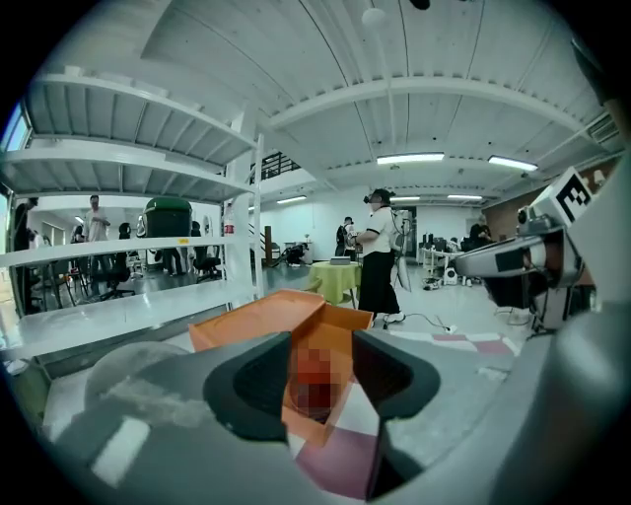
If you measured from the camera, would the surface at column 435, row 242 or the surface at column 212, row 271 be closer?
the surface at column 212, row 271
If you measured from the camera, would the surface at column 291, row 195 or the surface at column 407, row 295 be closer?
the surface at column 407, row 295
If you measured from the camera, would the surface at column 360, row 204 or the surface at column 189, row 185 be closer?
the surface at column 189, row 185
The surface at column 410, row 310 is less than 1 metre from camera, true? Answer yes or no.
no
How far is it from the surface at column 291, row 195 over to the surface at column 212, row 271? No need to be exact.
3.4 metres
